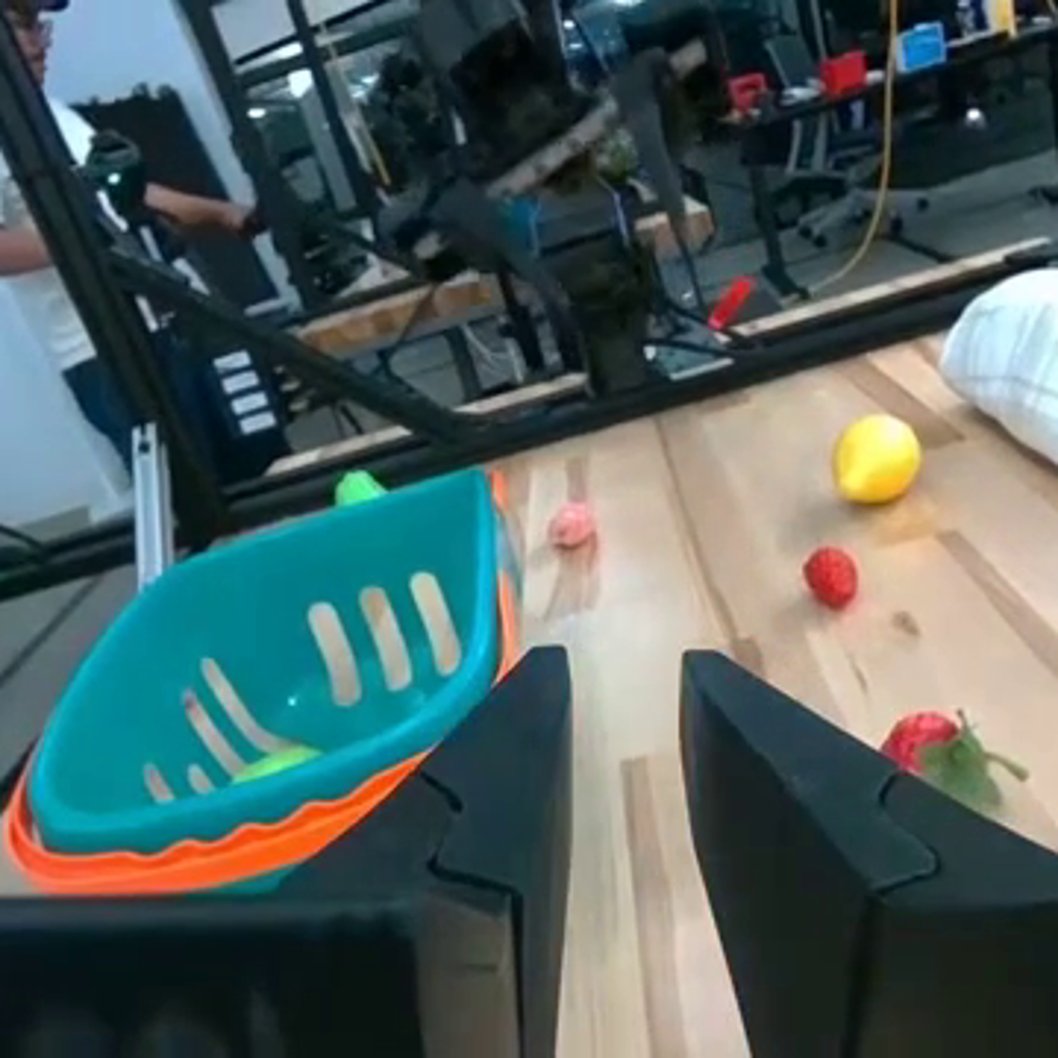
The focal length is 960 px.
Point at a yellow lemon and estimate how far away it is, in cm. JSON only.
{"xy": [877, 445], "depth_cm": 49.7}
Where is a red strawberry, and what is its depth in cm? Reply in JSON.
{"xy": [833, 568], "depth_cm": 43.3}
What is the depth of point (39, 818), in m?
0.288
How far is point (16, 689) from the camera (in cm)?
293.1
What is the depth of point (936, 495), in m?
0.502
